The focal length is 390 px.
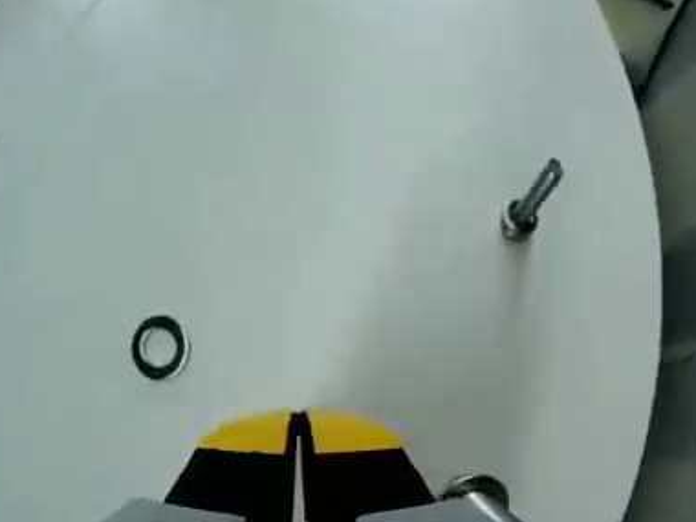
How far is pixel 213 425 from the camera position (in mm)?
180

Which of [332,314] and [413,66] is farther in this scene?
[413,66]

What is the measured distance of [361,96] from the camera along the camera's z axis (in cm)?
23.9

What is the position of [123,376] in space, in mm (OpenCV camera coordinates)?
(-126, 69, 188)

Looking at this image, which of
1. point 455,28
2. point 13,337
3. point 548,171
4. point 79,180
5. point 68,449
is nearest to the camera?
point 548,171

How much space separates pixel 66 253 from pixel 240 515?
0.235 meters

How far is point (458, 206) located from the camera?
21.1 centimetres

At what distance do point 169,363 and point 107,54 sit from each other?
0.303m

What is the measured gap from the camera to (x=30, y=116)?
10.47 inches

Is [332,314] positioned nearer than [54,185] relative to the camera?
Yes

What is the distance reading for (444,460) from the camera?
0.170 meters

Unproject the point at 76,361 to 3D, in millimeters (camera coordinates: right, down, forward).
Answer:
(-165, 66, 191)

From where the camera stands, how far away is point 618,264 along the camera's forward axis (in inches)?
7.67

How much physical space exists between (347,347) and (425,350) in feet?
0.129

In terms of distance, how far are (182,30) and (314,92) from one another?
0.159 m

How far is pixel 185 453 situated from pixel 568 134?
30.3 centimetres

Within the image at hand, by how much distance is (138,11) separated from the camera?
0.301m

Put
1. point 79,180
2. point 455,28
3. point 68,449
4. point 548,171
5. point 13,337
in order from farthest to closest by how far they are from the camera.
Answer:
point 455,28 → point 79,180 → point 13,337 → point 68,449 → point 548,171

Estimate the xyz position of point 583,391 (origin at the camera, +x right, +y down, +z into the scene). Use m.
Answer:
(0.130, 0.071, 0.175)

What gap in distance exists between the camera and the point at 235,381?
0.613ft

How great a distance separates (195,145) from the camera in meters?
0.235

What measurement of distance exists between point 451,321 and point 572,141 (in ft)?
0.492

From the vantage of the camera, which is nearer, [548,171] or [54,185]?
[548,171]
